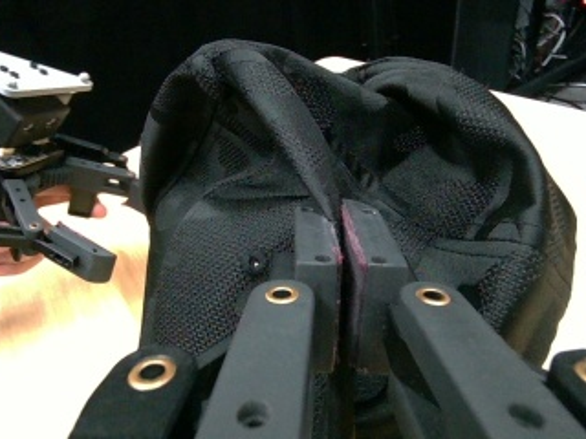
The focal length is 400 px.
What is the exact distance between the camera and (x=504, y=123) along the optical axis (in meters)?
0.121

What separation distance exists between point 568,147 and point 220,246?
40.5cm

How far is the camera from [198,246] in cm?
11.4

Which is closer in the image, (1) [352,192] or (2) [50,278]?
(1) [352,192]

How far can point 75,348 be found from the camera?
31.4cm

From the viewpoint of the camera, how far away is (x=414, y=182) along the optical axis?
0.143 metres

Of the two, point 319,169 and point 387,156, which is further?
point 387,156

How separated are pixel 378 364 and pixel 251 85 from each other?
0.288 feet

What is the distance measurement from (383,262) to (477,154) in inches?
2.72

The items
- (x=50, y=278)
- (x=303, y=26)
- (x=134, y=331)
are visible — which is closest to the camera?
(x=134, y=331)

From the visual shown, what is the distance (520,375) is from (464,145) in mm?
92

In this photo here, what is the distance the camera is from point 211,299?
102mm

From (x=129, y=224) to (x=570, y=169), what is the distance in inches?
17.31

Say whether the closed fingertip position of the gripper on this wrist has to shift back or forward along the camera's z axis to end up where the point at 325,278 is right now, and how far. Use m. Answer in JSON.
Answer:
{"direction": "back", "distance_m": 0.032}

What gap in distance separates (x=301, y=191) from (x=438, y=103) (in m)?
0.056

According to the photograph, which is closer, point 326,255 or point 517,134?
point 326,255

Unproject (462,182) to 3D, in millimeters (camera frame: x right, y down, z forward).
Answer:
(57, -13, 132)

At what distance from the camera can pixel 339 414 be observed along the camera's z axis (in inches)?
3.63

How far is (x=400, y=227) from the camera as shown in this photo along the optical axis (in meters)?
0.135

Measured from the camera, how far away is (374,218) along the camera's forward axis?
0.328ft

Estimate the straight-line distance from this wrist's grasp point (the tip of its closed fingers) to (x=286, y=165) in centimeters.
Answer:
3.4

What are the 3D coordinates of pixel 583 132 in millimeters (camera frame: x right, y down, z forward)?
(294, -88, 394)

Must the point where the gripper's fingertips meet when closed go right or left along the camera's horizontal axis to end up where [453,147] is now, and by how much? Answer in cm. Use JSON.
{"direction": "right", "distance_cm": 4.3}

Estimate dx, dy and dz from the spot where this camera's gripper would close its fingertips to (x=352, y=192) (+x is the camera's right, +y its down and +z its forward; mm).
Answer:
(9, -15, 23)

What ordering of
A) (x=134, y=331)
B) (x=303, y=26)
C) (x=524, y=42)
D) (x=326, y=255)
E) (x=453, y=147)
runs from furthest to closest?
(x=524, y=42) → (x=303, y=26) → (x=134, y=331) → (x=453, y=147) → (x=326, y=255)

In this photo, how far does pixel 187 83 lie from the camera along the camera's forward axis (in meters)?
0.136

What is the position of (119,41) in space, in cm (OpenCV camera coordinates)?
(-44.6, -46.1, 103.0)
